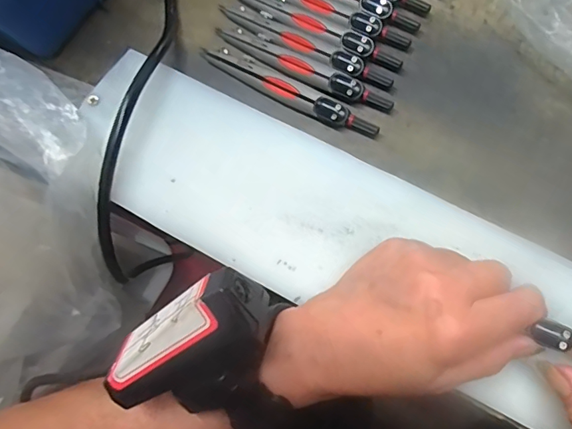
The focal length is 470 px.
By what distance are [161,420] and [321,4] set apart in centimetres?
26.7

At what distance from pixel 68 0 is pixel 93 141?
0.109 m

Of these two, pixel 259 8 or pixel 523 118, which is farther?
pixel 259 8

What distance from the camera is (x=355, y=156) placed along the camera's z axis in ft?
0.955

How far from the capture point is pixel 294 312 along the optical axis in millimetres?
240

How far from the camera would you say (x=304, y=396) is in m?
0.221

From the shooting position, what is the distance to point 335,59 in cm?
30.1

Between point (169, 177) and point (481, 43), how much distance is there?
22.0cm

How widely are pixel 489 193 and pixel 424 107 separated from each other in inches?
2.77

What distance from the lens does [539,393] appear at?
0.229 m

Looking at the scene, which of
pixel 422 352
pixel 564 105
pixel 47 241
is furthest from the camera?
pixel 47 241

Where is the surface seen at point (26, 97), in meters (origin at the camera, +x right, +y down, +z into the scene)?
(-0.131, -0.061, 0.273)

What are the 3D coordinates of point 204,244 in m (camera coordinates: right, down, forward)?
(-0.045, 0.018, 0.289)

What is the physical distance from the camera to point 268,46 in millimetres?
314

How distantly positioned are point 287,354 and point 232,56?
0.653 feet

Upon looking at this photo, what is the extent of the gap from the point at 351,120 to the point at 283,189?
0.198ft

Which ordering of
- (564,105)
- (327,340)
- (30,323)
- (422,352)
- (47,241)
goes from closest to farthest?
(422,352) < (327,340) < (564,105) < (47,241) < (30,323)

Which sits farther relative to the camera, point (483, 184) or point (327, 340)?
point (483, 184)

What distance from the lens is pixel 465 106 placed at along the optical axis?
0.286 metres

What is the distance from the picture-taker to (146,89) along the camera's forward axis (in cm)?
30.7

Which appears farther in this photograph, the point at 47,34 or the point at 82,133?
the point at 47,34

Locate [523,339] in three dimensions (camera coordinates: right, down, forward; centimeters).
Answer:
(11.7, 6.2, 21.1)

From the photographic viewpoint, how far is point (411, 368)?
201mm
